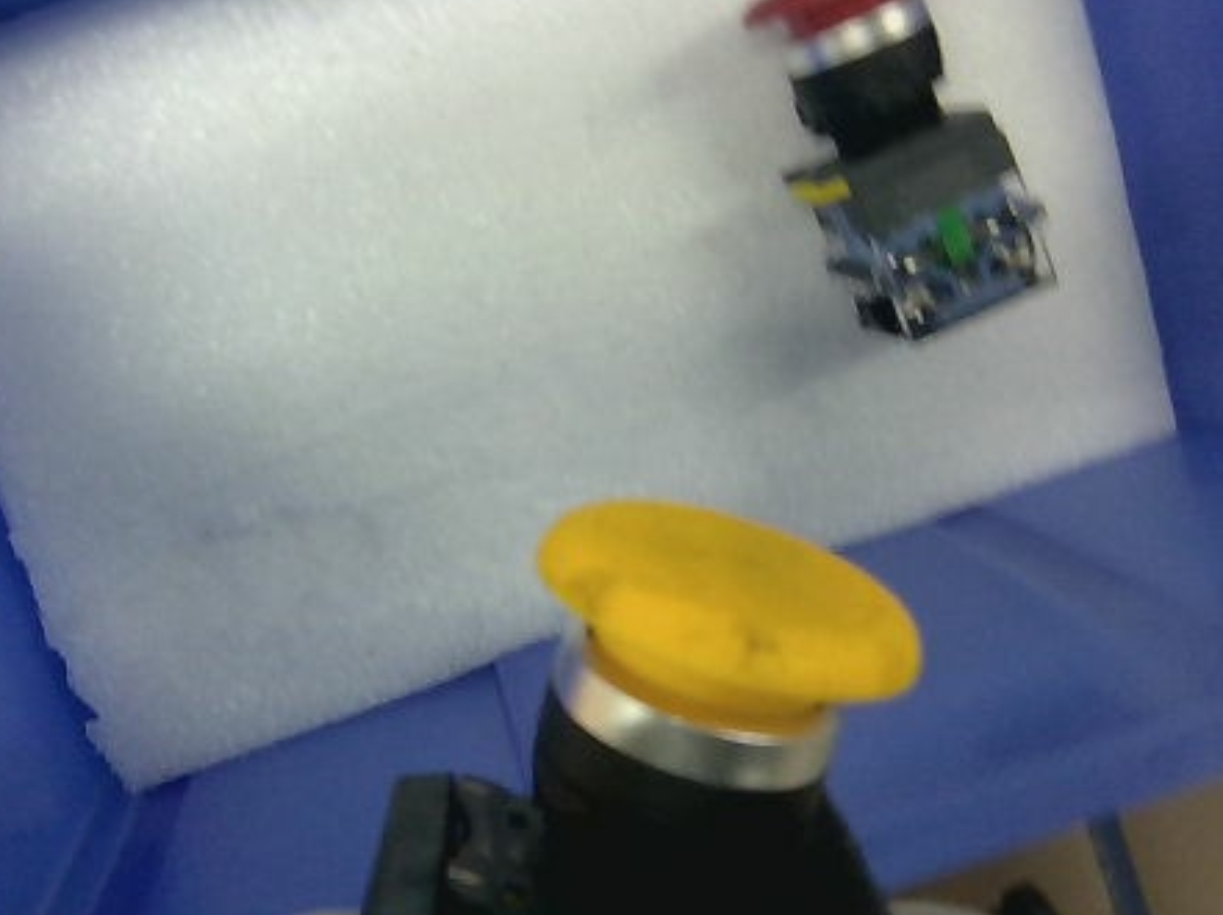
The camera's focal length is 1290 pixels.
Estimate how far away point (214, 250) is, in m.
0.277
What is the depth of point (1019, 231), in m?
0.257
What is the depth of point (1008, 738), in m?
0.206
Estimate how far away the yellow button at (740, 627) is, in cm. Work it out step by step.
Physical span ≈ 4.3 cm
Opposite edges: (538, 560), (909, 684)
Span in pixels = √((909 − 538)² + (684 − 560)²) = 391 px
Distance = focal length × physical span / span in pixels = 1290 × 4.3 / 391 = 14.2 cm
